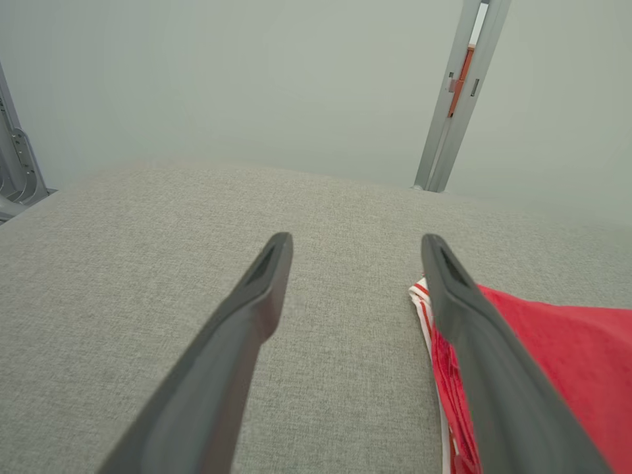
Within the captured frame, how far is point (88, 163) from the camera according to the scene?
84.6 centimetres

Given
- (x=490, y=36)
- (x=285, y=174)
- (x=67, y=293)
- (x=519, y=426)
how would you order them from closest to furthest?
(x=519, y=426)
(x=67, y=293)
(x=285, y=174)
(x=490, y=36)

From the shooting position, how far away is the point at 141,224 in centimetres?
32.2

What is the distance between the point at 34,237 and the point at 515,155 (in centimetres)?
83.0

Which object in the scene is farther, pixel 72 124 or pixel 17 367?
pixel 72 124

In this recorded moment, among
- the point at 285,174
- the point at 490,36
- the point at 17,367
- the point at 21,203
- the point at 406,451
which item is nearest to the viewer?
the point at 406,451

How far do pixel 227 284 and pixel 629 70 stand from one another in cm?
85.0

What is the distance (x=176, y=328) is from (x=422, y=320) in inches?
6.89

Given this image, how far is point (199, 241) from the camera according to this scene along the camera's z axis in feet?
0.995

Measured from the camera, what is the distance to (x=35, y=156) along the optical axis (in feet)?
2.800

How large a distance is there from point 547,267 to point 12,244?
513 mm

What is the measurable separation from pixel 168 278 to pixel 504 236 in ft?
1.161

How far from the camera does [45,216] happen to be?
1.108 feet

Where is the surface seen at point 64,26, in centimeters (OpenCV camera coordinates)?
(-52.0, -43.7, 66.4)

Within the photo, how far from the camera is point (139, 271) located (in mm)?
270

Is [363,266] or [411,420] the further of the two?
[363,266]

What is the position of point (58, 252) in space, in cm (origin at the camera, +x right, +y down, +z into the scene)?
(-22.0, 1.3, 28.7)

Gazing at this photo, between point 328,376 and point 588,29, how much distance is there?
0.780 meters

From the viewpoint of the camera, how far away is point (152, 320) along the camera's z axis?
234 millimetres

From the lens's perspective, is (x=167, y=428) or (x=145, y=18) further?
(x=145, y=18)

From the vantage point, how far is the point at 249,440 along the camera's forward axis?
0.179 metres

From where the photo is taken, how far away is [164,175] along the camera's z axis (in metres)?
0.416

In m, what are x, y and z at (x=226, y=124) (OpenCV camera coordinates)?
(-0.204, -0.260, 0.746)
